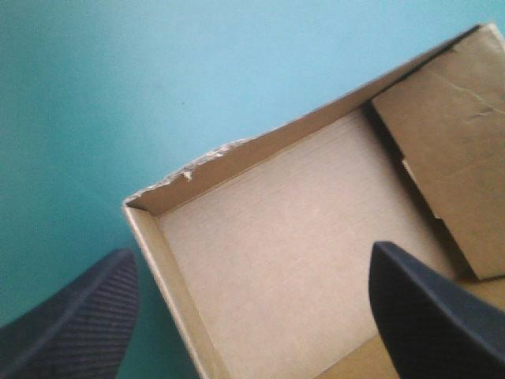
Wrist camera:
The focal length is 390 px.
How far is the box at [256, 236] from where the picture was taken (m)?
0.302 m
how far left or right do the fingers have to go to be in line with the box at [256, 236]
In m, please.
0.005 m right
